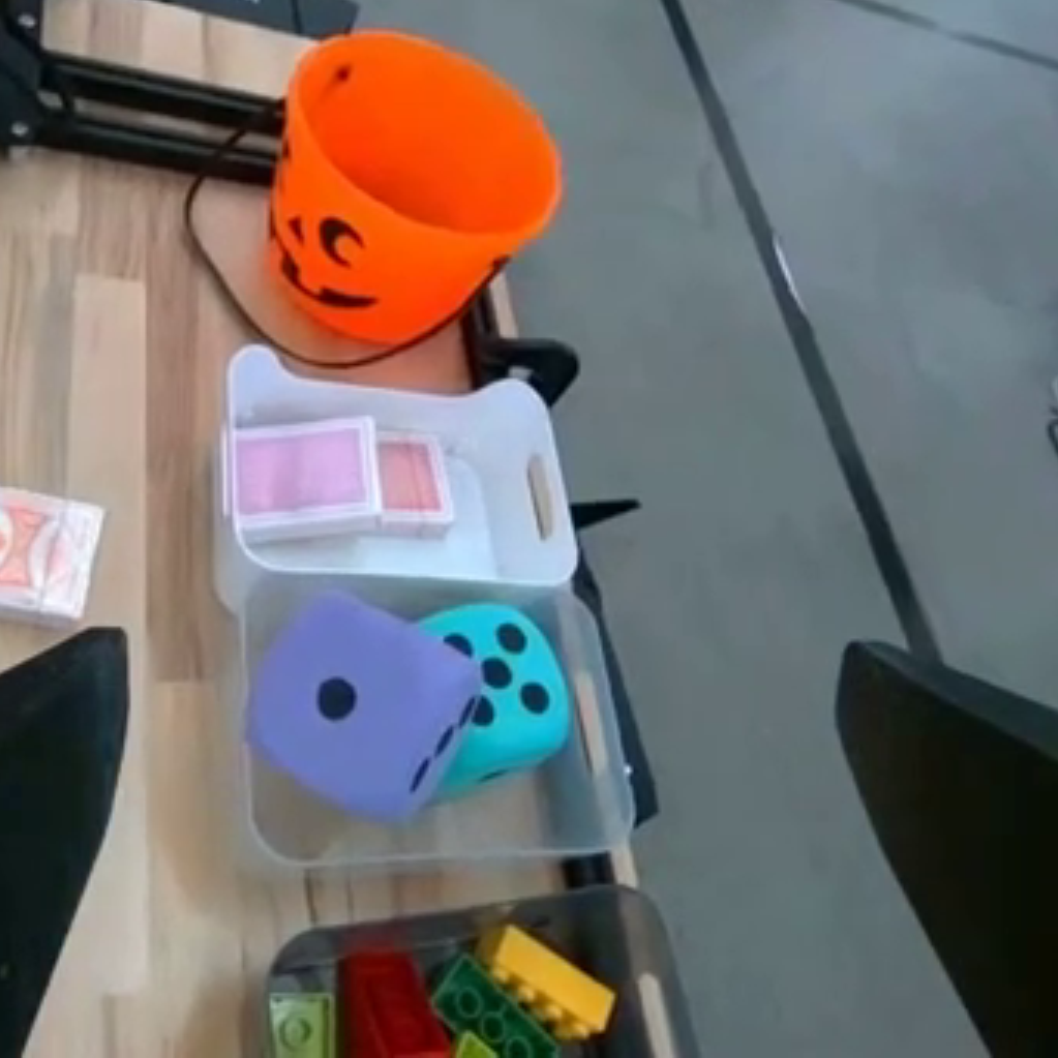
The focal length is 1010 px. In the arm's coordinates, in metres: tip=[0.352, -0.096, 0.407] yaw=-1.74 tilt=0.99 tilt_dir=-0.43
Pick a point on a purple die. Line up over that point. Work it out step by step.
Purple die: at (364, 690)
Going straight down, the gripper lands at: (63, 1037)
Error right in the picture ≈ 0.086 m
Error up in the picture ≈ 0.121 m
Picture right, in the arm's axes = (cos(yaw), sin(yaw)) = (cos(-1.74), sin(-1.74)) = (-0.168, -0.986)
Picture up, in the arm's axes = (-sin(yaw), cos(yaw)) = (0.986, -0.168)
Move = error right × picture right + error up × picture up = 0.086 × (-0.168, -0.986) + 0.121 × (0.986, -0.168) = (0.105, -0.105) m
Target = tip + move = (0.352, -0.096) + (0.105, -0.105) = (0.457, -0.201) m
Distance to move = √(0.105² + (-0.105)²) = 0.148 m
Lined up to begin with (within 0.02 m)? 0.148 ≥ 0.02, so no
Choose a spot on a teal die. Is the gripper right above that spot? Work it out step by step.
Teal die: at (522, 715)
Going straight down, the gripper lands at: (63, 1037)
Error right in the picture ≈ 0.187 m
Error up in the picture ≈ 0.143 m
Picture right, in the arm's axes = (cos(yaw), sin(yaw)) = (cos(-1.74), sin(-1.74)) = (-0.168, -0.986)
Picture up, in the arm's axes = (-sin(yaw), cos(yaw)) = (0.986, -0.168)
Move = error right × picture right + error up × picture up = 0.187 × (-0.168, -0.986) + 0.143 × (0.986, -0.168) = (0.110, -0.208) m
Target = tip + move = (0.352, -0.096) + (0.110, -0.208) = (0.462, -0.304) m
Distance to move = √(0.110² + (-0.208)²) = 0.235 m
Lined up (within 0.02 m)? 0.235 ≥ 0.02, so no
